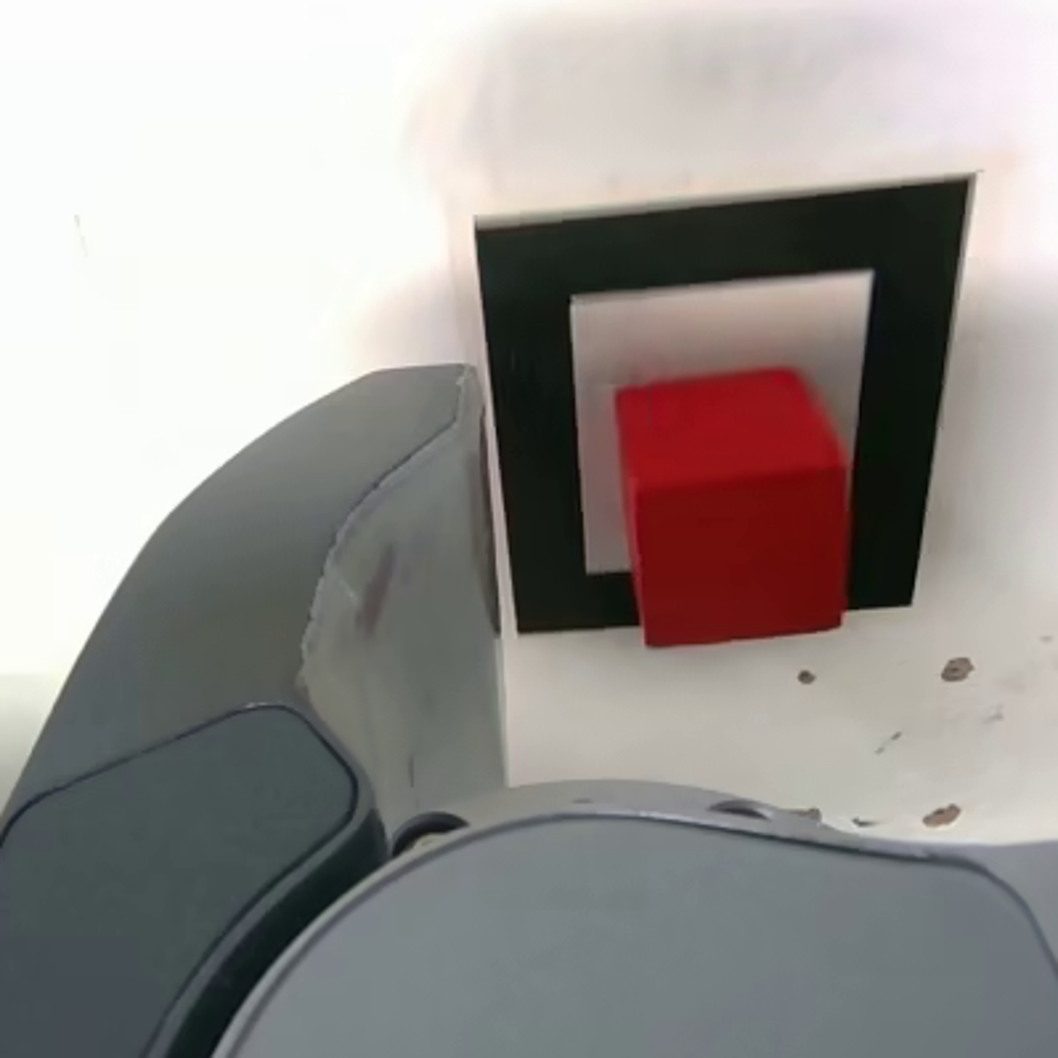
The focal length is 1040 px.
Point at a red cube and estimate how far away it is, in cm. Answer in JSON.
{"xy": [733, 499], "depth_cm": 19.3}
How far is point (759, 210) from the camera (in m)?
0.204
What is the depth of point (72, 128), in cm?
19.8
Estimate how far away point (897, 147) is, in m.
0.197
